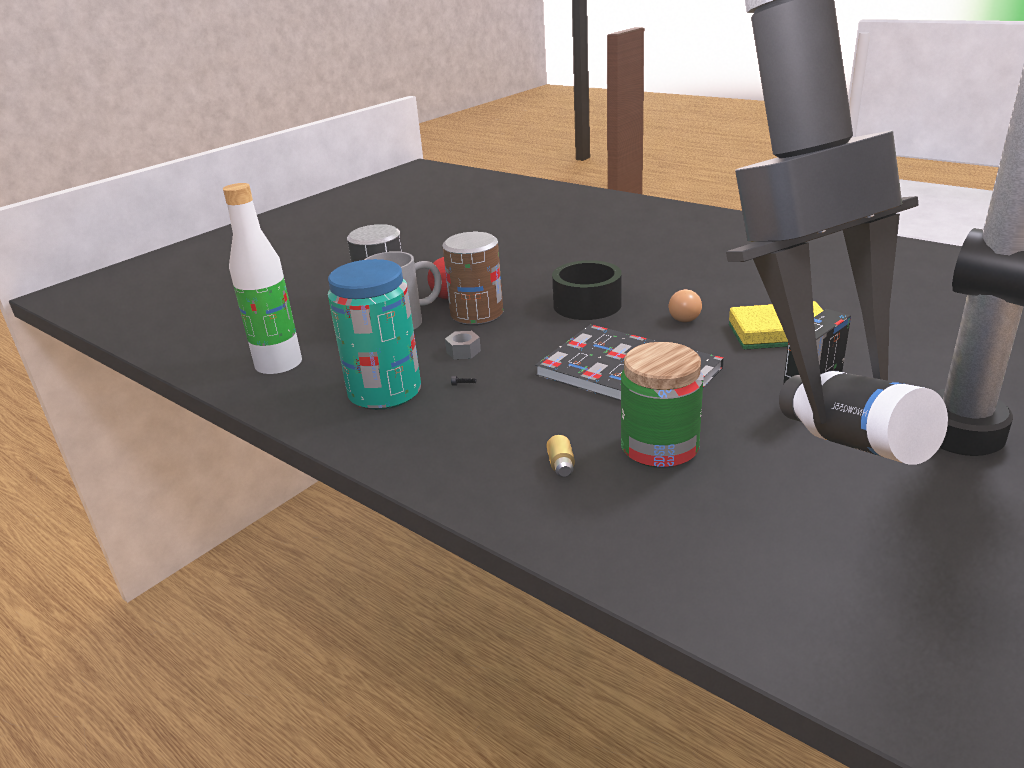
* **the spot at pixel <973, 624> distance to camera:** 61 centimetres
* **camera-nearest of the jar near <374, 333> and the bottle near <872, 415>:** the bottle
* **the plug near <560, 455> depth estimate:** 79 centimetres
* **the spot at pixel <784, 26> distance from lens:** 42 centimetres
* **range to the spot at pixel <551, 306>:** 114 centimetres
